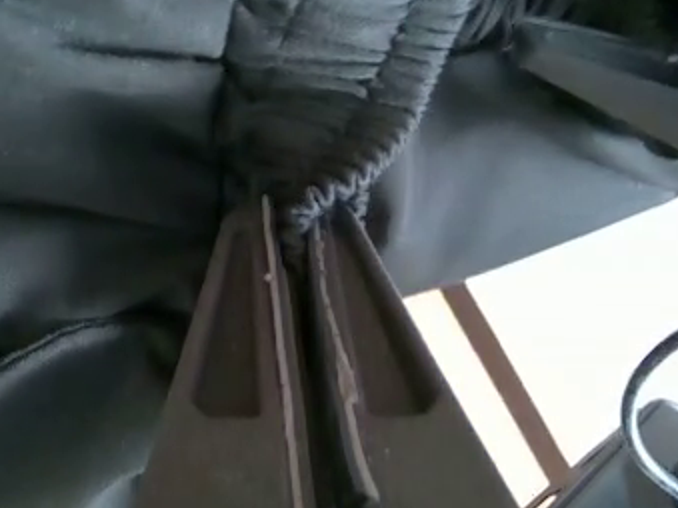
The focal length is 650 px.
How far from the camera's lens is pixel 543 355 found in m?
1.614

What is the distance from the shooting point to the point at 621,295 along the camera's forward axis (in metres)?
1.433

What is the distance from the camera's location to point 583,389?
5.156 feet

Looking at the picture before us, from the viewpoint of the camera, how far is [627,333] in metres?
1.453

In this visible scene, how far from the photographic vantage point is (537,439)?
1607 millimetres

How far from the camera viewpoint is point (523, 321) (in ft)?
5.302

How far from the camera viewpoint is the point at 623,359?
1.471 m

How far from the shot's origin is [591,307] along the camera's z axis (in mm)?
1488

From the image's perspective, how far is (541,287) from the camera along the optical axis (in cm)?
155.1
